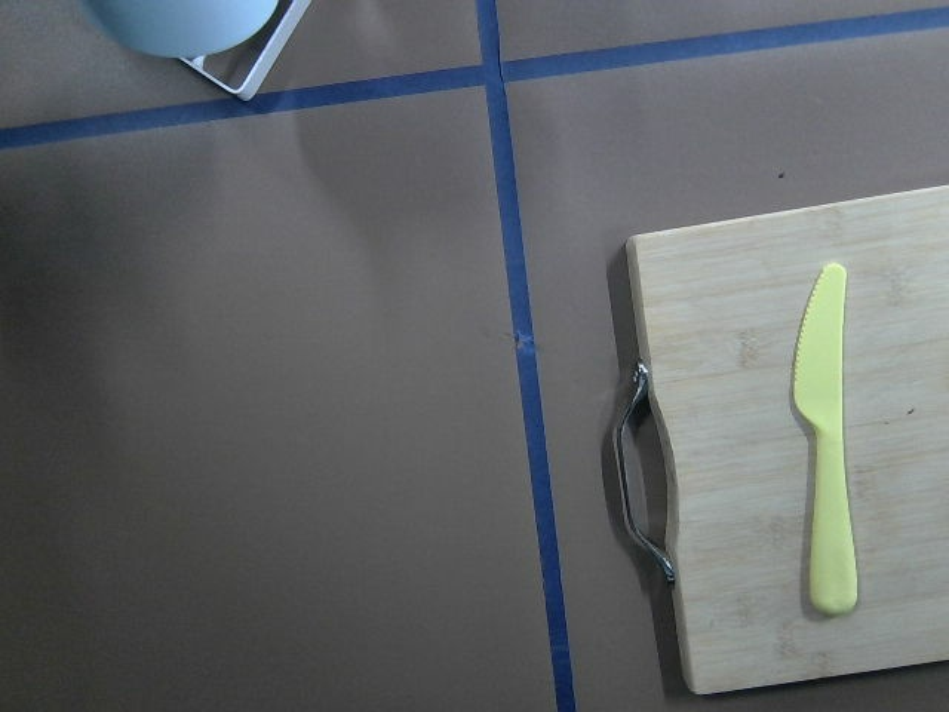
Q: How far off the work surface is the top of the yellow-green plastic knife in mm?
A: It reaches 17 mm.
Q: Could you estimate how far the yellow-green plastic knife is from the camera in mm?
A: Its depth is about 332 mm.
